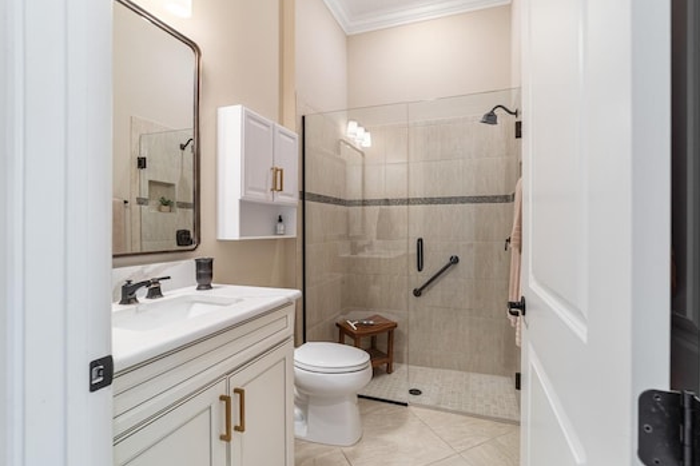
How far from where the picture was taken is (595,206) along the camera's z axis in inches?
19.3

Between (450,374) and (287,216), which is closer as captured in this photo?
(287,216)

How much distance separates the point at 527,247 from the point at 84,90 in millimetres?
1068

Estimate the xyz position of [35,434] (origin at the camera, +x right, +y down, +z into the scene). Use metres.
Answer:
(-0.48, 0.31, 0.57)

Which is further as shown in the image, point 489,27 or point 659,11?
point 489,27

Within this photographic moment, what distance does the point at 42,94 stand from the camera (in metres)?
0.57

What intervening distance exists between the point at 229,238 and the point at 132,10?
976 millimetres

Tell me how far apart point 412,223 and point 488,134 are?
89 centimetres

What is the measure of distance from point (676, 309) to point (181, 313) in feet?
4.82

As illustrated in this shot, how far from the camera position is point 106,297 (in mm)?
646

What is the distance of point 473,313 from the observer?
108 inches

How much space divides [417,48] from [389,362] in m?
2.58

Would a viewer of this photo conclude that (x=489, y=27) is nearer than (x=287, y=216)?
No

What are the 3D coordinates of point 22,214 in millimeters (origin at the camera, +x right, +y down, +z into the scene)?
(-492, -29, 566)

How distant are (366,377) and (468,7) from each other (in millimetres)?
2863

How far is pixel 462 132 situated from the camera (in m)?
2.74

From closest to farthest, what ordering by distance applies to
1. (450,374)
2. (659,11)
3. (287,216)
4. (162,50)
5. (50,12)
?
1. (659,11)
2. (50,12)
3. (162,50)
4. (287,216)
5. (450,374)

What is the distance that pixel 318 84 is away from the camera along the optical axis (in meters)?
2.74

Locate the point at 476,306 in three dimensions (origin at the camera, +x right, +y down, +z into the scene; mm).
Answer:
(978, 564, 2732)

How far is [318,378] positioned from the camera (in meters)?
1.83

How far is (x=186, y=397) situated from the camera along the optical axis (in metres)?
0.99

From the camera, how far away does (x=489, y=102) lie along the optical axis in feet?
8.69

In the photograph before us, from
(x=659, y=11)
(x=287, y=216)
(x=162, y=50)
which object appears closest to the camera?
(x=659, y=11)
